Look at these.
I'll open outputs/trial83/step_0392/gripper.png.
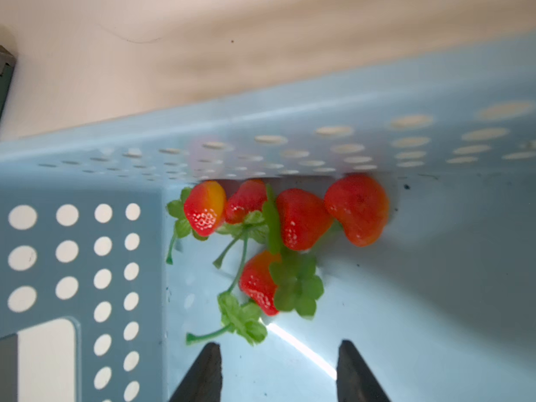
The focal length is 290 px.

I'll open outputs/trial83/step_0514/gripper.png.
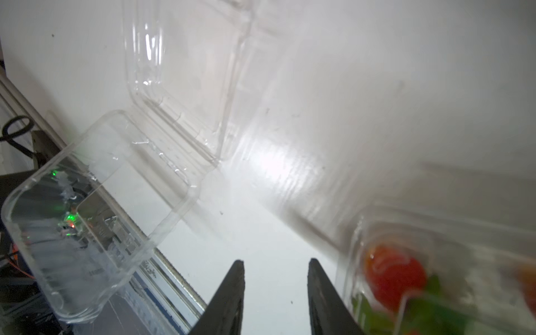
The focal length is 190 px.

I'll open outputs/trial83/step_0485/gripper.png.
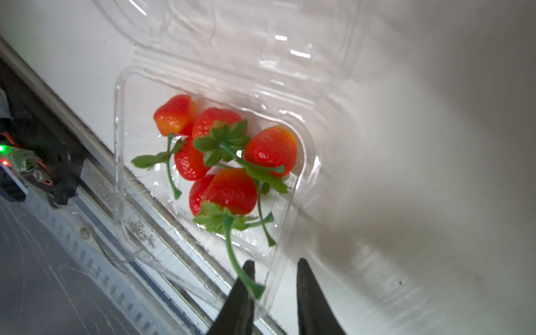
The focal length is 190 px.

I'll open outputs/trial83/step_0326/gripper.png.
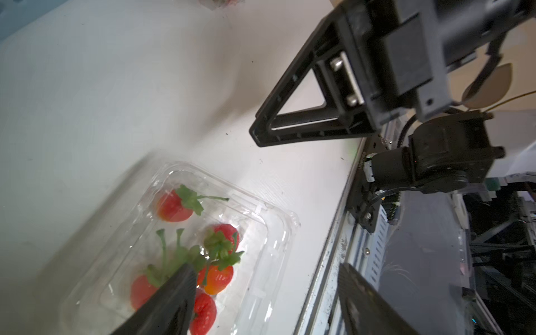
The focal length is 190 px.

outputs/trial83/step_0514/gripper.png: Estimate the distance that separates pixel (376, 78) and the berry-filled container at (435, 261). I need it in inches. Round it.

3 in

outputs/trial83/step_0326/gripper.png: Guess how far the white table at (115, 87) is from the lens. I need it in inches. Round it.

6 in

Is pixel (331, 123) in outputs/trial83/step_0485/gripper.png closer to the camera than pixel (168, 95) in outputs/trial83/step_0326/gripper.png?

Yes

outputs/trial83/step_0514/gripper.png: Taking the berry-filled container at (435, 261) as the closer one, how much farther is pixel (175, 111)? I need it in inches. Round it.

2 in

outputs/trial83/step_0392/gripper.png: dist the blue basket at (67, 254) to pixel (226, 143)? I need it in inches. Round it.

4 in

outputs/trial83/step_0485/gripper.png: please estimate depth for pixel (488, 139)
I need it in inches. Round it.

3 in

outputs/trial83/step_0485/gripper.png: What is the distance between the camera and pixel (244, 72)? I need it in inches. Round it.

4 in

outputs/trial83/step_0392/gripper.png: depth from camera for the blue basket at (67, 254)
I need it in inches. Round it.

5 in

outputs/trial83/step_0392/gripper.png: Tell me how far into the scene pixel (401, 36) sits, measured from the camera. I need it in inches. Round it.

5 in

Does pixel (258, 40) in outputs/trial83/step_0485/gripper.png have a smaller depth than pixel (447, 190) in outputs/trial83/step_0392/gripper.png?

Yes

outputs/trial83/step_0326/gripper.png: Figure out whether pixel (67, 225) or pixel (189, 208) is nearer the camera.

Pixel (67, 225)

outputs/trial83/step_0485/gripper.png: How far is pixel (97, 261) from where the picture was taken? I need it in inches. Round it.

7 in

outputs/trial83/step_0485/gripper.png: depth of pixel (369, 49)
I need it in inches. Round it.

3 in

